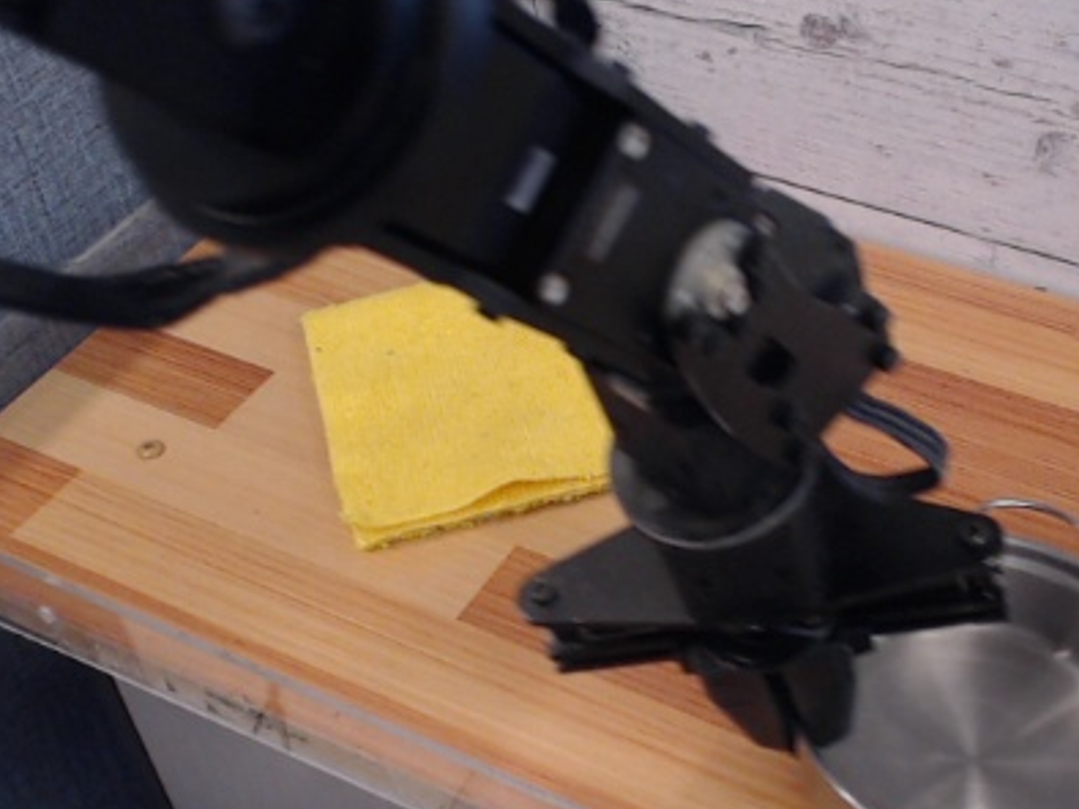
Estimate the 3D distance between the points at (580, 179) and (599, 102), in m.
0.011
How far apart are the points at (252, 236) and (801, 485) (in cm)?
14.0
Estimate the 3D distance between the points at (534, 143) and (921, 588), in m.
0.173
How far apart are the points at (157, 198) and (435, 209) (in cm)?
3.2
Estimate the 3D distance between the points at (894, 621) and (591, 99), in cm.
17.3
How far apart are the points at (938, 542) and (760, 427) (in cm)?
7.9
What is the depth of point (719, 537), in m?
0.298
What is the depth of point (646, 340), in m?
0.240
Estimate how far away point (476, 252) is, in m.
0.211
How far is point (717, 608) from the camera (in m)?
0.338
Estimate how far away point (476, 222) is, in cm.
20.8
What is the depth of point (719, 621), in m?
0.342
